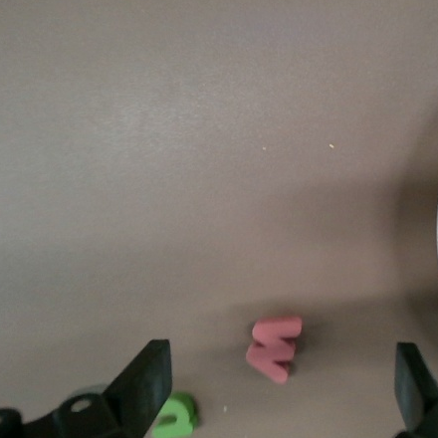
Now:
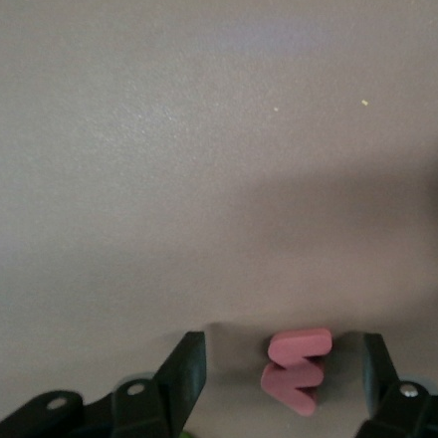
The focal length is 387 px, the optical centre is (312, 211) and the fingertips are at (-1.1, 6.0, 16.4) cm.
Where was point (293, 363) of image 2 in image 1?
[271, 342]
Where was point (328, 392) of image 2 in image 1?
[298, 365]
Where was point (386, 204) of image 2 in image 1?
[346, 223]
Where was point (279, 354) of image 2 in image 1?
[260, 335]
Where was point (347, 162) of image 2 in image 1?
[317, 190]
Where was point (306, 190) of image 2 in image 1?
[285, 210]
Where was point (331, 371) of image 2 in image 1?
[300, 349]
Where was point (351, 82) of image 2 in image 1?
[322, 130]
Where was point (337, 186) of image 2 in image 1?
[309, 208]
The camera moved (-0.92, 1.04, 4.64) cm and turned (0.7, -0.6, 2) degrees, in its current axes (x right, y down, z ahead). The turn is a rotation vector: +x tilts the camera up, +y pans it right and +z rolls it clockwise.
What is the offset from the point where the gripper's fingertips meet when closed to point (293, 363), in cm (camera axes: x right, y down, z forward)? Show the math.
Match in image 1: (271, 342)
Lens distortion: small
With the camera's turn undone = (271, 342) rotated by (-0.7, 0.6, -2) degrees = (280, 348)
Parallax in y = 348 - 363 = -15 px
Pixels from centre = 348 - 211 = 137 px
Depth = (focal length * move down - pixels from centre * move ahead) / parallax = (387 * 1.04 - 137 * 4.64) / (-15) = (402.48 - 635.68) / (-15) = -233.2 / (-15) = 15.5 cm
Right of the camera = (x - centre x) * depth / focal length = (293 - 312) * 15.5 / 387 = -0.8 cm
Down from the camera = (y - centre y) * depth / focal length = (363 - 211) * 15.5 / 387 = 6.1 cm
Offset = (right, down, depth) - fingertips = (-0.8, 6.1, 15.5) - (-1.1, 6.0, 16.4) = (0.3, 0.1, -0.9) cm
Would closing now pinch that exact spot? yes
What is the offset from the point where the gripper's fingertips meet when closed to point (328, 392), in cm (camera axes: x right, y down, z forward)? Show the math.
Match in image 1: (298, 365)
Lens distortion: small
With the camera's turn undone = (298, 365) rotated by (-0.7, 0.6, -2) degrees = (307, 371)
Parallax in x = 307 - 328 = -21 px
Pixels from centre = 307 - 312 = -5 px
Depth = (focal length * move right - pixels from centre * move ahead) / parallax = (387 * (-0.92) - (-5) * 4.64) / (-21) = (-356.04 - (-23.2)) / (-21) = -332.84 / (-21) = 15.8 cm
Right of the camera = (x - centre x) * depth / focal length = (328 - 312) * 15.8 / 387 = 0.7 cm
Down from the camera = (y - centre y) * depth / focal length = (392 - 211) * 15.8 / 387 = 7.4 cm
Offset = (right, down, depth) - fingertips = (0.7, 7.4, 15.8) - (-1.1, 6.0, 16.4) = (1.8, 1.4, -0.6) cm
Would closing now pinch that exact spot? maybe
